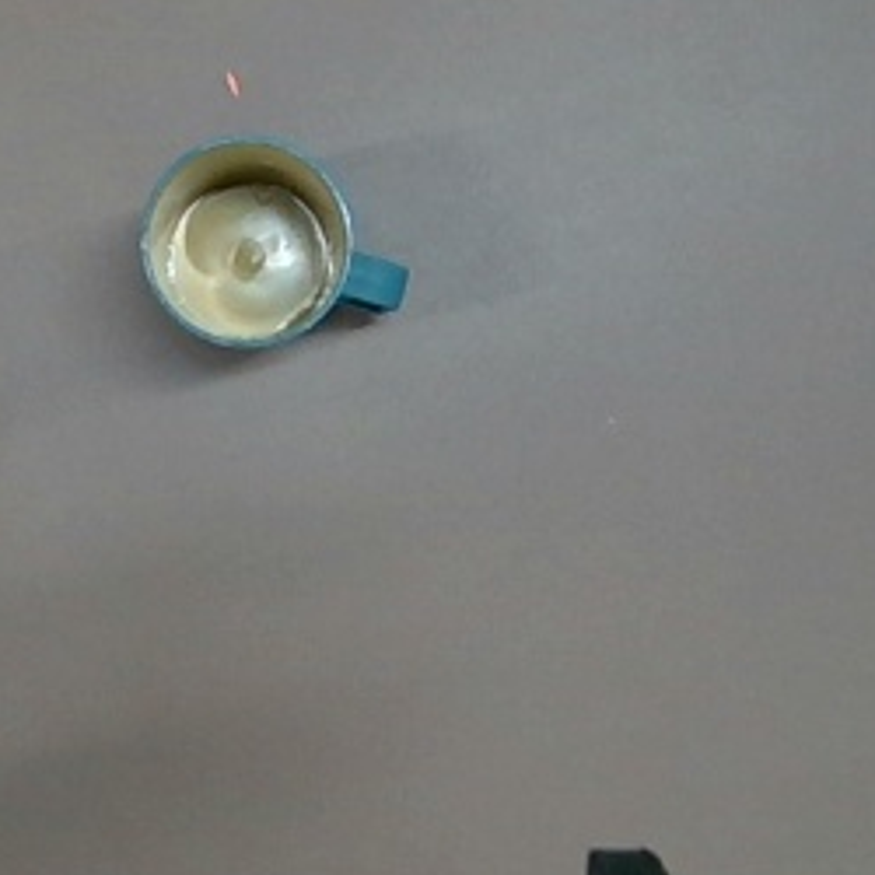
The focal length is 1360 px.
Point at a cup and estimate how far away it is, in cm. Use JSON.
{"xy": [250, 225], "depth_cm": 60.5}
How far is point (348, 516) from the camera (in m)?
0.623
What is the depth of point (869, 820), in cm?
62.2
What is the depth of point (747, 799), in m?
0.622
